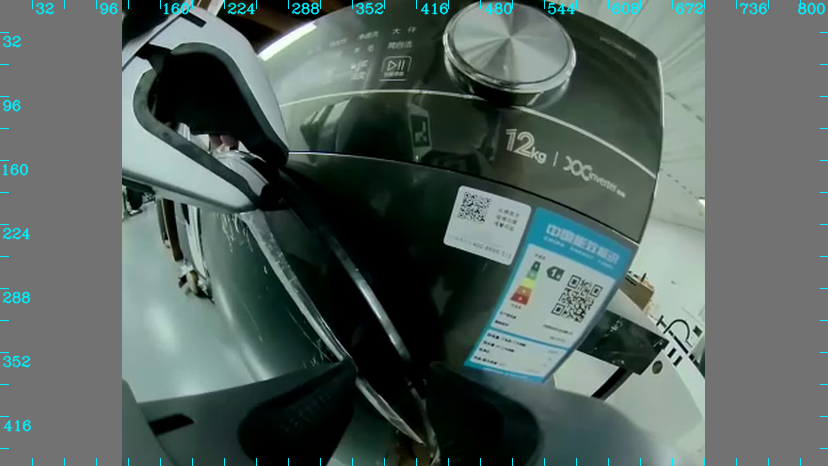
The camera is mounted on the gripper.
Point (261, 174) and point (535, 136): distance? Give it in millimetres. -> Just about 157 millimetres.
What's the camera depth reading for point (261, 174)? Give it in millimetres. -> I'd estimate 99 millimetres.
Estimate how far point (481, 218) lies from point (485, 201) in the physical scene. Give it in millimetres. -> That's roughly 9 millimetres.
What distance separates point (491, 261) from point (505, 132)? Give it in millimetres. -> Just about 70 millimetres.
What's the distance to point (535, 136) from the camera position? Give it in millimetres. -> It's 93 millimetres away.
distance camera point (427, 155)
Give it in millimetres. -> The depth is 111 millimetres.
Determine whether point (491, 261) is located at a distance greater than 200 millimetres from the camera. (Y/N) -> N
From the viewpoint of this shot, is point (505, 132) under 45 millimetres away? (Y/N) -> N
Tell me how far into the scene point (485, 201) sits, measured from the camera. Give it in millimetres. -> Roughly 105 millimetres from the viewpoint.
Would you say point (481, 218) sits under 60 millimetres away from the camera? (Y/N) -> N
